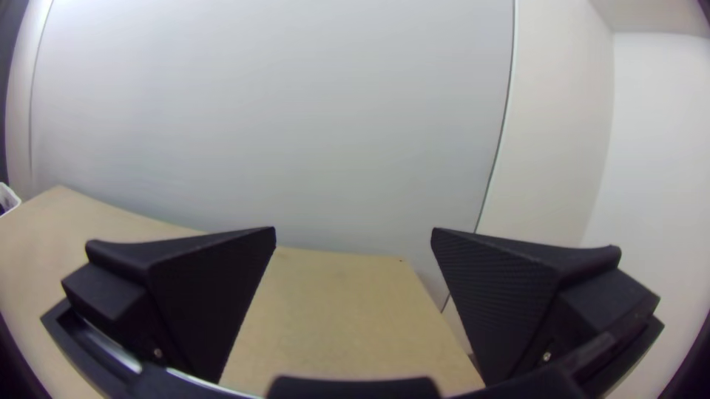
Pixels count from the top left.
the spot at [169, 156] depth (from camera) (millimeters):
530
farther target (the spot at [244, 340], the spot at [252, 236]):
spot at [244, 340]
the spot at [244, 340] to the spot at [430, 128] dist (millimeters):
628
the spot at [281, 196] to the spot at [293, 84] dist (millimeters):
276
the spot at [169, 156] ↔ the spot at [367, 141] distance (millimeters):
522
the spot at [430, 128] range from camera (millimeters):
651
